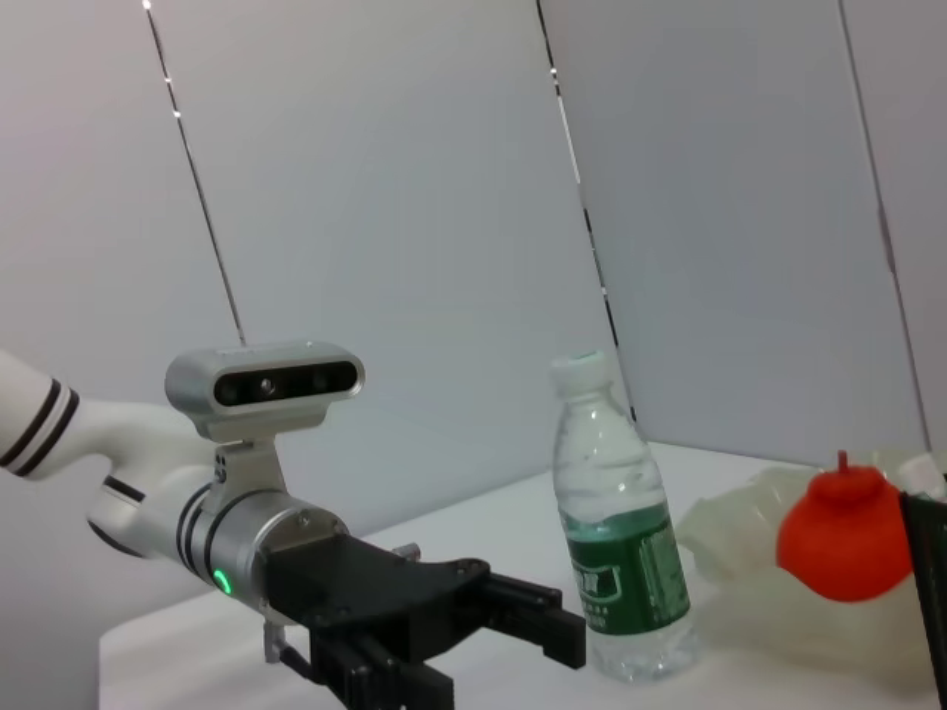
Would you mind estimating how wide the bottle is? Round it. Tell me briefly. -> The bottle is roughly 6 cm across.
I'd like the distance from the camera to the bottle. Round it. Tell me briefly. -> The estimated depth of the bottle from the camera is 48 cm.
